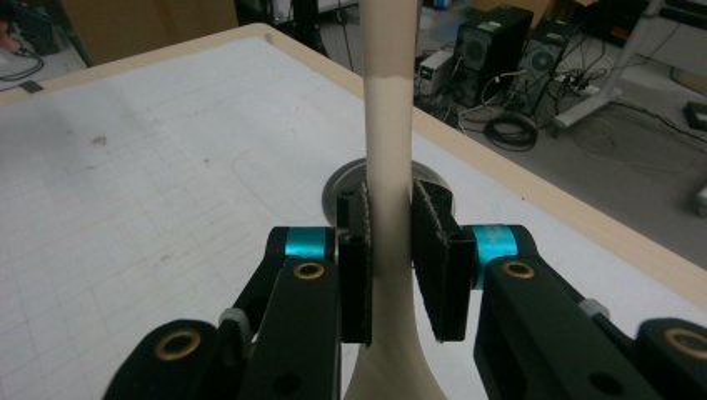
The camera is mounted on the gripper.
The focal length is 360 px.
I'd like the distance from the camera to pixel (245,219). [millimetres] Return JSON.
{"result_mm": 385}
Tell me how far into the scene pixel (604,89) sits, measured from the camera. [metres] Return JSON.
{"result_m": 1.700}
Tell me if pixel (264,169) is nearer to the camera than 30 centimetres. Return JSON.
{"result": false}
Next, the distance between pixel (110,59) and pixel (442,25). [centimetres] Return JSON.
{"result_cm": 200.6}
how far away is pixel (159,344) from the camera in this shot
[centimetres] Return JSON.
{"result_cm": 5.4}
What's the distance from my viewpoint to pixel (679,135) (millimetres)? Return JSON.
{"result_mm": 1616}
